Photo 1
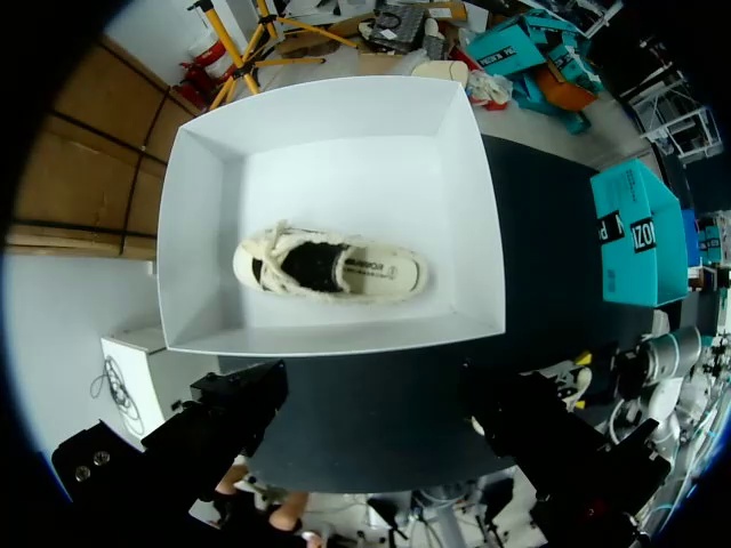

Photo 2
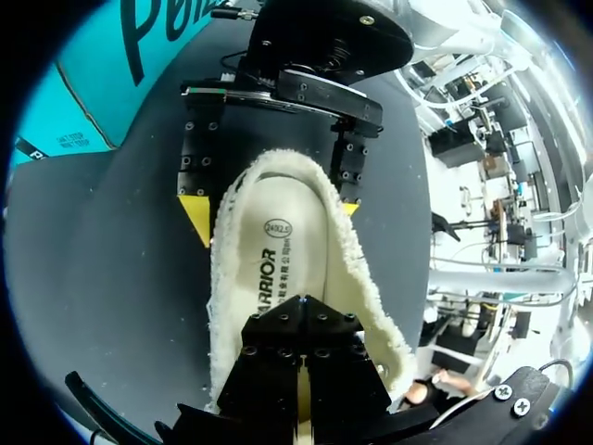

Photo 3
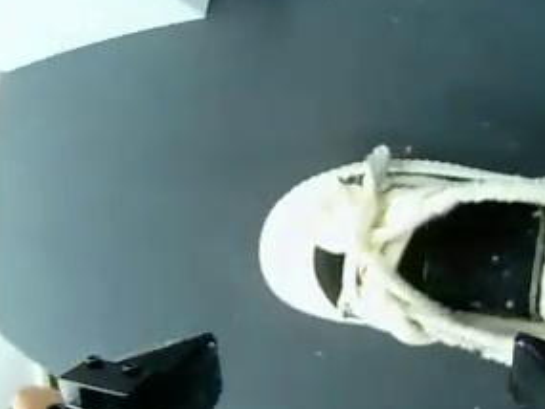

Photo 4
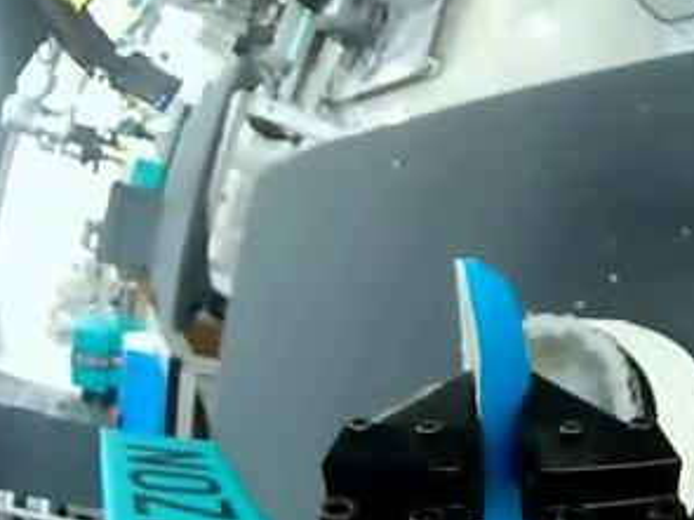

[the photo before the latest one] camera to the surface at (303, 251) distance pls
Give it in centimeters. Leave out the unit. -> 21.8
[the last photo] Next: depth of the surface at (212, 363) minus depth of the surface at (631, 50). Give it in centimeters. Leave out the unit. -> 35.1
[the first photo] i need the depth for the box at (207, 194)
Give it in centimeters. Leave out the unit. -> 29.3
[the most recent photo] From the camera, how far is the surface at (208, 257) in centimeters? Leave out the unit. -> 120.5
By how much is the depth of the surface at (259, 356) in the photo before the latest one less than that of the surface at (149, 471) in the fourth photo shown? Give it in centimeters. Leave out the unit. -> 18.2
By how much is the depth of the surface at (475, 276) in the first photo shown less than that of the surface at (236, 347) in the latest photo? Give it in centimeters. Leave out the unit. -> 33.1
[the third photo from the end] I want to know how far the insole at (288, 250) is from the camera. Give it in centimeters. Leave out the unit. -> 12.0
